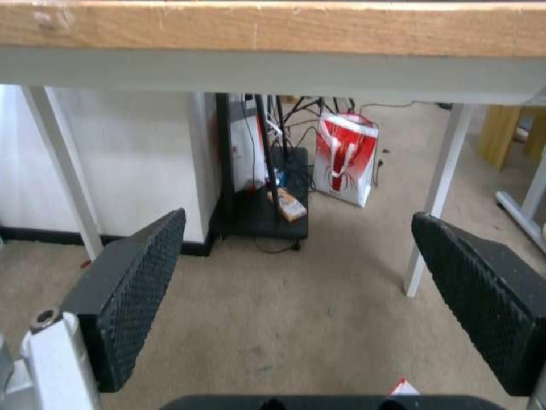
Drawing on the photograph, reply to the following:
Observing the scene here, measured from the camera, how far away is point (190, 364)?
817mm

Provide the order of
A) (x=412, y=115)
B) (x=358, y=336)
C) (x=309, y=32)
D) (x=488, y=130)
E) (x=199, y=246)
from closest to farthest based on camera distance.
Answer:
1. (x=309, y=32)
2. (x=358, y=336)
3. (x=199, y=246)
4. (x=488, y=130)
5. (x=412, y=115)

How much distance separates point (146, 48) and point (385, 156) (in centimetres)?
182.2

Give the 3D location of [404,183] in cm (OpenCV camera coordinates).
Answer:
(74.3, -9.9, 157.5)

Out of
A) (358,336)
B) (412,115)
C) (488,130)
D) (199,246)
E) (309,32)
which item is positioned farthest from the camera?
(412,115)

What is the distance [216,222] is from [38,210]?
28.86 inches

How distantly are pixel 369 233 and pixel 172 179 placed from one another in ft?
2.817

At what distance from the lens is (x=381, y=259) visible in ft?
3.709

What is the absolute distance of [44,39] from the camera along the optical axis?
7.61 inches

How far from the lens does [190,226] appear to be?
108.5 cm

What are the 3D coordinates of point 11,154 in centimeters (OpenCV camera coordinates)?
(-98.6, -14.7, 102.2)

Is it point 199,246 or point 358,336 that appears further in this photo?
point 199,246

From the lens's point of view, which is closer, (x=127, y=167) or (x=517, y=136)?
(x=127, y=167)

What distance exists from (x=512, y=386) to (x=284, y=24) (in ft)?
0.542

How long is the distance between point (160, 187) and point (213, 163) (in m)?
0.240

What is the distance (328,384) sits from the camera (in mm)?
772

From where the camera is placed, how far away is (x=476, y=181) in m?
1.619

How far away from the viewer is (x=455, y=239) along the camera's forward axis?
94 mm

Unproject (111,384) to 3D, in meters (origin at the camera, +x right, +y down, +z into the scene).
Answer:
(-0.043, 0.035, 0.071)

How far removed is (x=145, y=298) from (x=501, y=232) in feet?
5.308

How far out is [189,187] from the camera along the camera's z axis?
1016 mm

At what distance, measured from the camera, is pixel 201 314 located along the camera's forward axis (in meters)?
0.940
